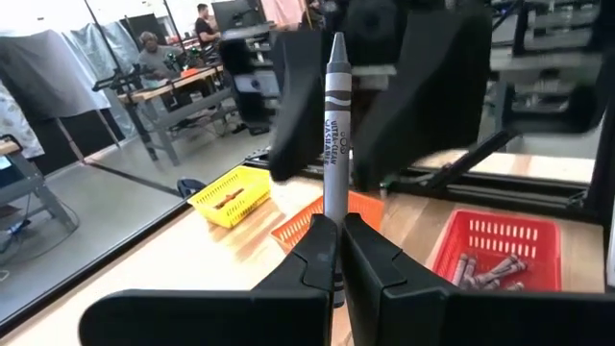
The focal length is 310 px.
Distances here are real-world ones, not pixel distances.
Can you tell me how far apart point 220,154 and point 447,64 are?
3546 millimetres

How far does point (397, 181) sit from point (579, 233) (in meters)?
0.27

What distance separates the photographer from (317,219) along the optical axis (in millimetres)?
97

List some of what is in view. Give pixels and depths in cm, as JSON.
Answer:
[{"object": "grey crayon", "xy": [334, 164], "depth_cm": 10.1}]

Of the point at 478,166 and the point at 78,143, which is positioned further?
the point at 78,143

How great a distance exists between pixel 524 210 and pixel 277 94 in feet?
1.48

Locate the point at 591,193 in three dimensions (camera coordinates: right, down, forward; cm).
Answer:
(37.0, 2.4, 40.4)

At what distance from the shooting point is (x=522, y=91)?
0.447 feet

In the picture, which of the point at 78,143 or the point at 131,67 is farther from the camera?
the point at 78,143

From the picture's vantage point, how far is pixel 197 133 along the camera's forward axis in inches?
170.05

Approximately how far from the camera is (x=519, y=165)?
0.57m

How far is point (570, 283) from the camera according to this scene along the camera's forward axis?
1.154ft

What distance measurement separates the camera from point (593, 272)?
357mm

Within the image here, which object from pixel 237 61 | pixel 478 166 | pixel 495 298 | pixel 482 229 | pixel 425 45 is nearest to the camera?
pixel 495 298

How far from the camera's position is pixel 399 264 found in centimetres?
6.8

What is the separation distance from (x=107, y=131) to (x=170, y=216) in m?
4.64

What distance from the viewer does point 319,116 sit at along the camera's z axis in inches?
5.03

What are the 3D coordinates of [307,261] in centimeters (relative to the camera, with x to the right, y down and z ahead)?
(-0.1, 1.9, 6.9)
